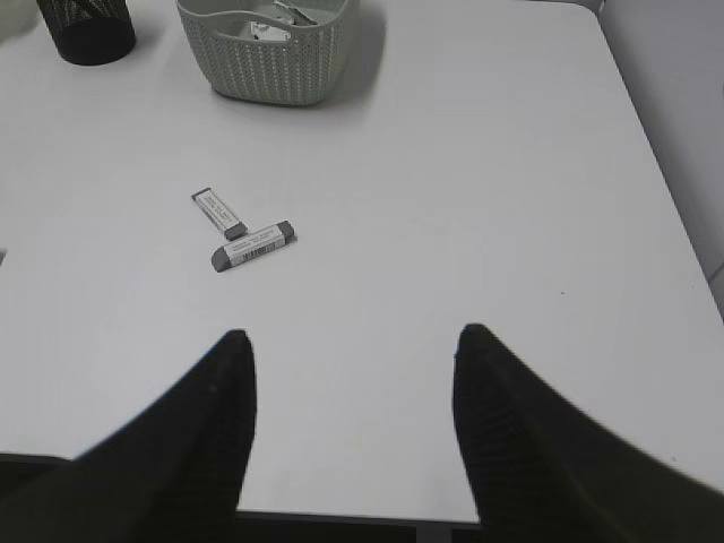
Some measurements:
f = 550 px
- Which is the far one, the spot at pixel (87, 427) or the spot at pixel (561, 140)? Answer in a sentence.
- Between the spot at pixel (87, 427) and the spot at pixel (561, 140), the more distant from the lens is the spot at pixel (561, 140).
- camera to the spot at pixel (20, 472) distance pls
Answer in a sentence.
- The camera sees the spot at pixel (20, 472) at a depth of 31.9 centimetres.
- Could you check if the spot at pixel (385, 451) is closer to the camera than 24 centimetres?
- no
- I'd like the distance from the camera to the spot at pixel (501, 135). Answer in a sentence.
- The spot at pixel (501, 135) is at a depth of 51.9 centimetres.
- Tell me if the spot at pixel (462, 62) is farther away than the spot at pixel (473, 324).
- yes
- Measure the straight-line distance from the spot at pixel (561, 140) to the spot at pixel (20, 472). Answer in a sentence.
- In the real scene, the spot at pixel (561, 140) and the spot at pixel (20, 472) are separated by 48.4 centimetres, point to point.
